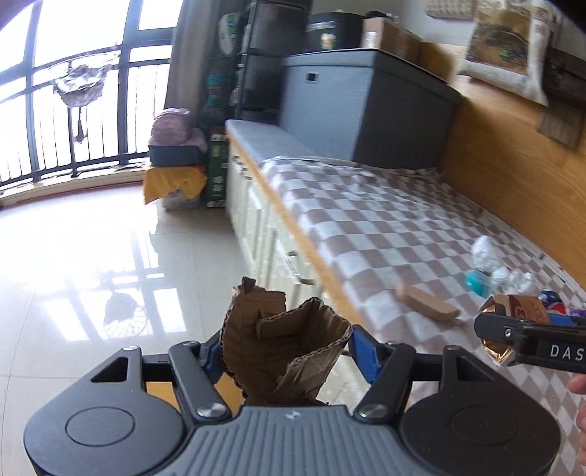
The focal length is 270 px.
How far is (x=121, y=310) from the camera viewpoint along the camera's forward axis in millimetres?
874

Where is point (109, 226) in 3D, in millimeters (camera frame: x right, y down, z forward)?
(-1026, -224, 1275)

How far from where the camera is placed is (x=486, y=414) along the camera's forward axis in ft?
0.161

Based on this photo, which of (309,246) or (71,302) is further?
(71,302)

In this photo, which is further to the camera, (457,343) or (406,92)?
(406,92)

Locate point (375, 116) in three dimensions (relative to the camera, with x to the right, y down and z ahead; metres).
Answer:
(0.222, -0.402, 0.627)

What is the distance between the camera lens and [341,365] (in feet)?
1.440

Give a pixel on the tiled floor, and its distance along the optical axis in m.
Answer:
(92,264), 1.022 m

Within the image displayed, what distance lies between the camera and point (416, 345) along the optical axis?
26.0 cm

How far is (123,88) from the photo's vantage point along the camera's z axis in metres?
1.339

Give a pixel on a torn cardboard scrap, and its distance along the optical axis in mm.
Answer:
[278, 352], 144 mm

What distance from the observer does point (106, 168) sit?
5.405ft

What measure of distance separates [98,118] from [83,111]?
0.462ft

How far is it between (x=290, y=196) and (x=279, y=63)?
3.335ft

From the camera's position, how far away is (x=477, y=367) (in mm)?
74

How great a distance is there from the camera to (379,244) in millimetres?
411

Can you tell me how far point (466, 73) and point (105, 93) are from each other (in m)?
2.104

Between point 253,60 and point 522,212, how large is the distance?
1.268 m
